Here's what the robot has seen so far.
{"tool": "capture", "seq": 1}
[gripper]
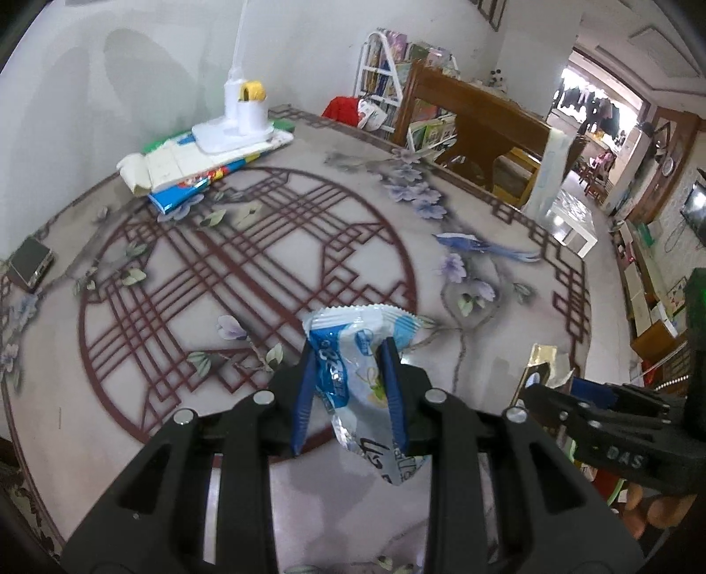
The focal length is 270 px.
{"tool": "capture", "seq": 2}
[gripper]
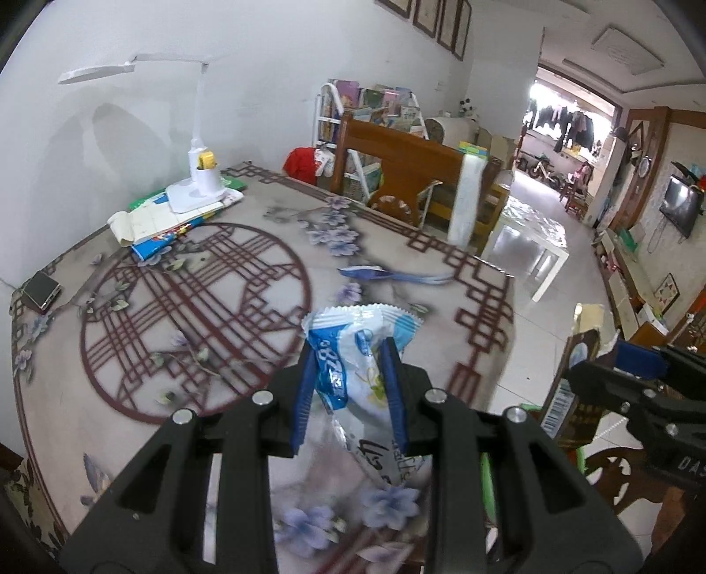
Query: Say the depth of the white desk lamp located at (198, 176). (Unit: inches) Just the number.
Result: 20.5
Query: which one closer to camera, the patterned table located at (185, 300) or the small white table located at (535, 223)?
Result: patterned table
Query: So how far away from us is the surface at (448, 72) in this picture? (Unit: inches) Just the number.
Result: 76.1
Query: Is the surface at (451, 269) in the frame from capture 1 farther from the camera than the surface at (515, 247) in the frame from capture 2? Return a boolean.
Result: False
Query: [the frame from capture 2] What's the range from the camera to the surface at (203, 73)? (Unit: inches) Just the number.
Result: 17.5
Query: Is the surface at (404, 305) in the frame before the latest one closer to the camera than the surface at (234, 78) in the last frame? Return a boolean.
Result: True
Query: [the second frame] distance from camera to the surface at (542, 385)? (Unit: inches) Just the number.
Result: 43.6
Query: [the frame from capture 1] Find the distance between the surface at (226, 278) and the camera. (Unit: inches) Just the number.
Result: 10.7
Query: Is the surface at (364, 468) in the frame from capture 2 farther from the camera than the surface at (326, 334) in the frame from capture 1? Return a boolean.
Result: True
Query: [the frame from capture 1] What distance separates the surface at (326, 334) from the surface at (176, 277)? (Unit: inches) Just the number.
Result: 9.4
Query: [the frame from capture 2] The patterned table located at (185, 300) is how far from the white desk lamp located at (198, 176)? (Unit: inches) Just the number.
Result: 12.6
